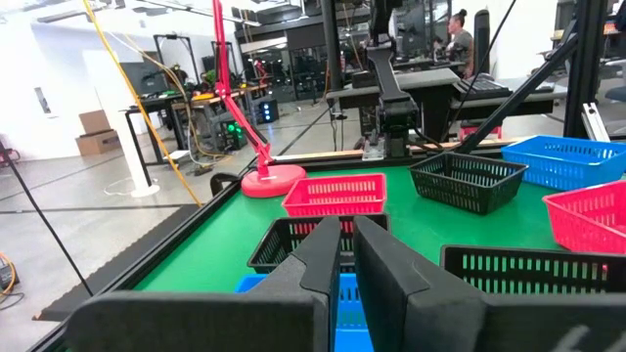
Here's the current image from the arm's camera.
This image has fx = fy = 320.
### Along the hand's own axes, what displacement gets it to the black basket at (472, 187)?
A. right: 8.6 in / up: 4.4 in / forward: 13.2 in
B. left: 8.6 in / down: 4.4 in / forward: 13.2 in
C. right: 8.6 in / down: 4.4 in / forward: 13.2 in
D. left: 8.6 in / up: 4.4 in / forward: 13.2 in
C. right: 8.6 in / down: 4.4 in / forward: 13.2 in

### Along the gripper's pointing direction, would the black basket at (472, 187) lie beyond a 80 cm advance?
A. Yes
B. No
B. No

